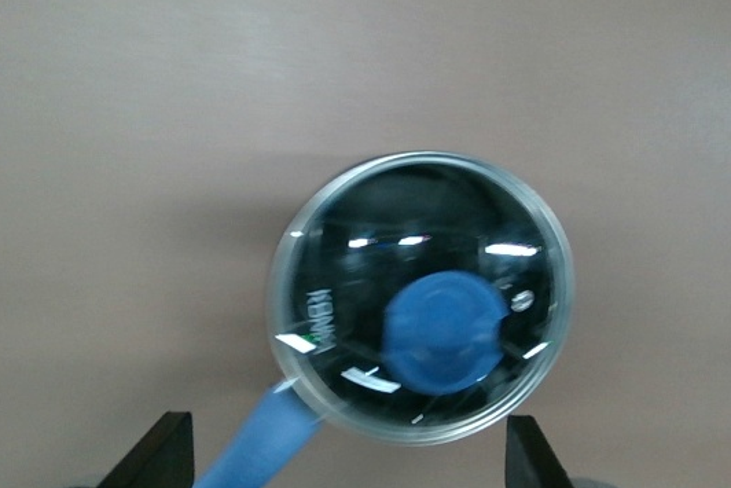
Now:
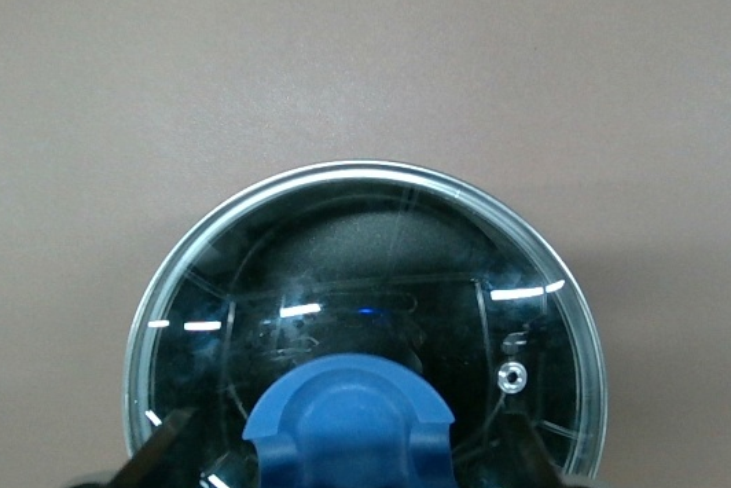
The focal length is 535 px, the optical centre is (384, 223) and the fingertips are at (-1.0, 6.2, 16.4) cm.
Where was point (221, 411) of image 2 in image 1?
[340, 295]
